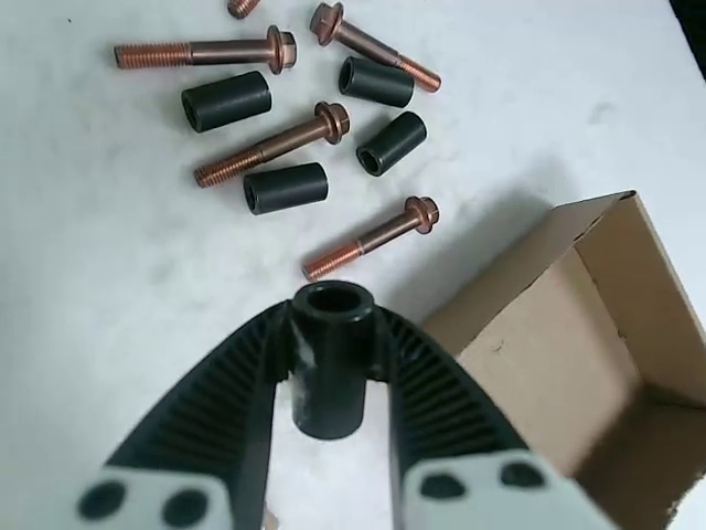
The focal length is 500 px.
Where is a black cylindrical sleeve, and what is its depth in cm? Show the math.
Location: (331, 370)
Edge pixels: (333, 282), (333, 438)
Apparent size = 438 - 282 = 156 px
Real size ≈ 4.1 cm
Depth = focal length × real size / apparent size = 500 × 4.1 / 156 = 13.1 cm
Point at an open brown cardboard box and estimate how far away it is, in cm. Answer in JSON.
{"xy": [552, 332], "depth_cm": 29.5}
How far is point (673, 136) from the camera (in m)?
0.375
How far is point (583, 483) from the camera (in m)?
0.288
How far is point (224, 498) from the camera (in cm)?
7.5
